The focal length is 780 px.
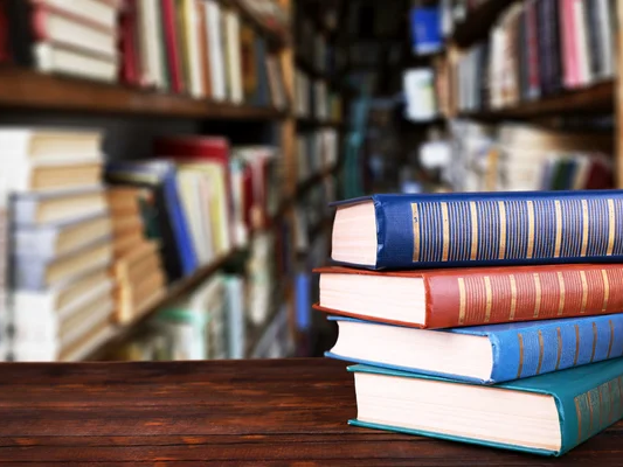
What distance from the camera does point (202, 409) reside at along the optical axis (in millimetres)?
592

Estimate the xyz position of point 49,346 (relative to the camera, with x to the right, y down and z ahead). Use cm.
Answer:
(-36, 16, 108)

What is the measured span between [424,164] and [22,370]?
414cm

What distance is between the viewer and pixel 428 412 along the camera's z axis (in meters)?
0.53

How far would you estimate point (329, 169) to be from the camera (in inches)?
265

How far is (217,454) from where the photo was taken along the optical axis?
50 centimetres

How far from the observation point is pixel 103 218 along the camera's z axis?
50.9 inches

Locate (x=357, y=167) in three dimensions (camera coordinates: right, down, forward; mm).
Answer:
(464, -673, 7932)

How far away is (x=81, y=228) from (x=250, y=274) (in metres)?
1.87

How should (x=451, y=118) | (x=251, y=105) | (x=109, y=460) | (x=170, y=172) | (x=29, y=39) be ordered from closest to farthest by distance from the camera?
(x=109, y=460)
(x=29, y=39)
(x=170, y=172)
(x=251, y=105)
(x=451, y=118)

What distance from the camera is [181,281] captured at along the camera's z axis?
1.84m

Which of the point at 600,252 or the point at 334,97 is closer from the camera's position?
the point at 600,252

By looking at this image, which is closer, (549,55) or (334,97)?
(549,55)

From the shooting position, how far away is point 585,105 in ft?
5.96

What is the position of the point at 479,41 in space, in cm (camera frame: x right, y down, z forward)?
(86, -98, 396)

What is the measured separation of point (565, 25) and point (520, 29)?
0.50 metres

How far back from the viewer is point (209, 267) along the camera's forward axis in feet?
6.99

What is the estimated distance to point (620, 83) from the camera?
4.51ft

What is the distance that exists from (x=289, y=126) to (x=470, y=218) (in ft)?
10.6

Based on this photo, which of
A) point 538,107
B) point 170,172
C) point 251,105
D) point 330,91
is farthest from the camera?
point 330,91

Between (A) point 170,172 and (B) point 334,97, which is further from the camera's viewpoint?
(B) point 334,97

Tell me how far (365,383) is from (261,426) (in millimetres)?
80

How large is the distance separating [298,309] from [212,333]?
2.36m
